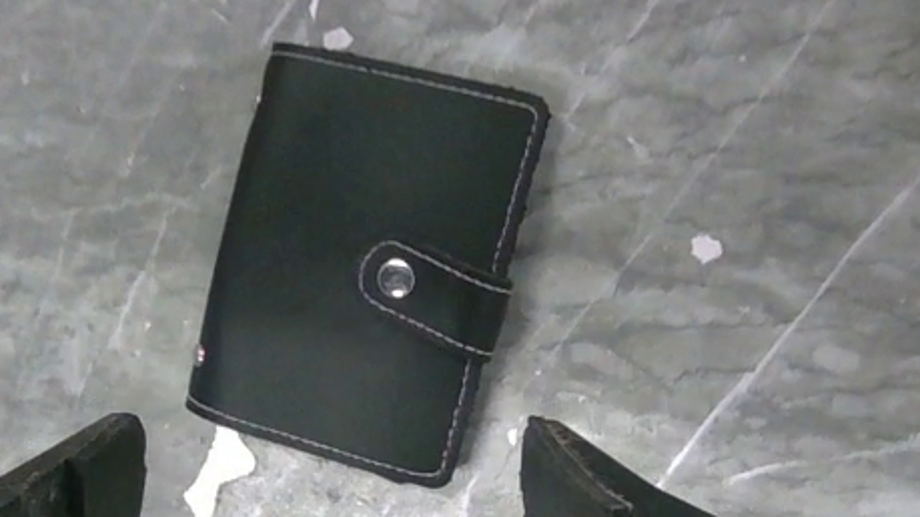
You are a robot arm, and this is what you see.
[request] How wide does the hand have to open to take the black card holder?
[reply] 3.1 in.
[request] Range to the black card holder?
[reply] 9.0 in.
